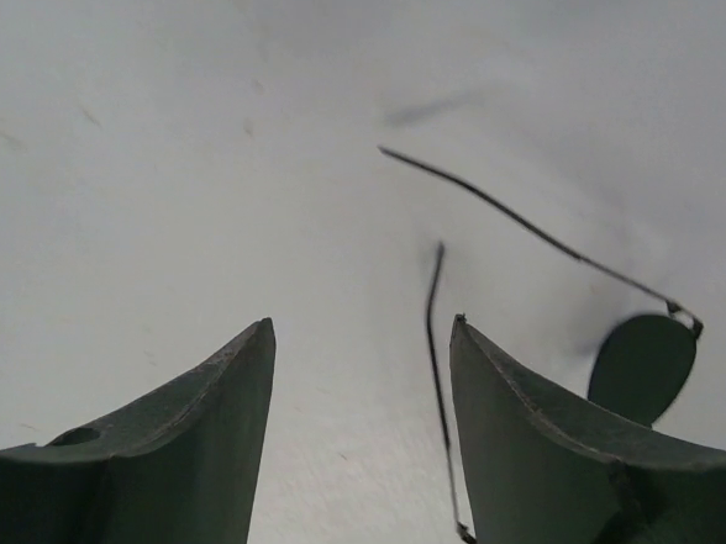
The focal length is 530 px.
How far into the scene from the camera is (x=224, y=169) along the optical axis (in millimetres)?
275

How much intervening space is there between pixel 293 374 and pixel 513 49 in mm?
196

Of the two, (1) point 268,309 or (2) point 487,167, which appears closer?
(2) point 487,167

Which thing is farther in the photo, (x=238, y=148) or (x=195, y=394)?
(x=238, y=148)

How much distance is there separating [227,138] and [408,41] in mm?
101

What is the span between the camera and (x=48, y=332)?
31.3cm

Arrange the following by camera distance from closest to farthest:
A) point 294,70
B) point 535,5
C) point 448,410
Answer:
point 535,5 → point 294,70 → point 448,410

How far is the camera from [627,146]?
240mm

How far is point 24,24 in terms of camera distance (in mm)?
277

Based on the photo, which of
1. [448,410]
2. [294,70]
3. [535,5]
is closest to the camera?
[535,5]

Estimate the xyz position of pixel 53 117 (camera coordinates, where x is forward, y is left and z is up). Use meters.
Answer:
(0.285, 0.166, 0.083)

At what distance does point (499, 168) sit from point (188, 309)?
0.592 ft

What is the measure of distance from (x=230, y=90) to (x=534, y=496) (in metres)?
0.243

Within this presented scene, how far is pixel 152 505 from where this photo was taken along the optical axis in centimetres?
6.5

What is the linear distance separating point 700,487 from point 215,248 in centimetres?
26.5

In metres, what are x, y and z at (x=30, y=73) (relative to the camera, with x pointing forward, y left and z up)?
(0.282, 0.177, 0.106)

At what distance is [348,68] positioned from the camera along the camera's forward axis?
0.834 feet

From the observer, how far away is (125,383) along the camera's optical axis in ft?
1.021

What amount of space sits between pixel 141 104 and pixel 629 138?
0.239m

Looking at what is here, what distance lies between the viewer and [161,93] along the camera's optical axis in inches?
10.71

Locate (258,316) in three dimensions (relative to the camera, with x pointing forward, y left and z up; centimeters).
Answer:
(28.8, 5.6, -2.4)

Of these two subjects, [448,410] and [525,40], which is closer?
[525,40]

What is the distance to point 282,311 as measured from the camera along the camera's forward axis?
285 mm
